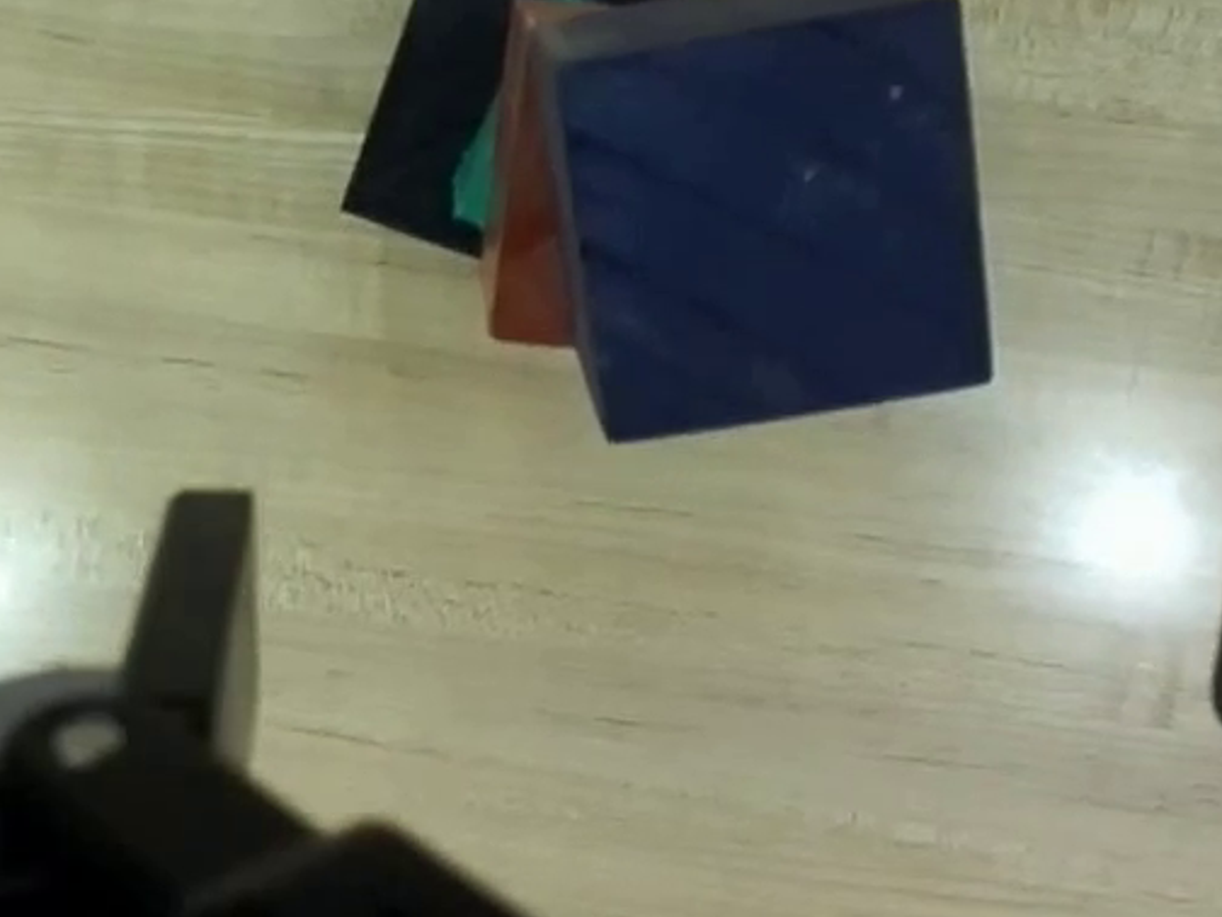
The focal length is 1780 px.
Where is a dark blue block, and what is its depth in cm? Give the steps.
Pixel: (757, 107)
Edge pixels: (565, 227), (976, 174)
Size in pixels = sqrt((976 - 565)**2 + (227 - 174)**2) = 414 px
Real size ~ 5.1 cm
Distance from the camera = focal length * real size / size in pixels = 1780 * 5.1 / 414 = 21.9 cm
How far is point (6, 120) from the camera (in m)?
0.44
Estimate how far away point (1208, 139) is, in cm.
42.1
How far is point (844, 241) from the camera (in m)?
0.22
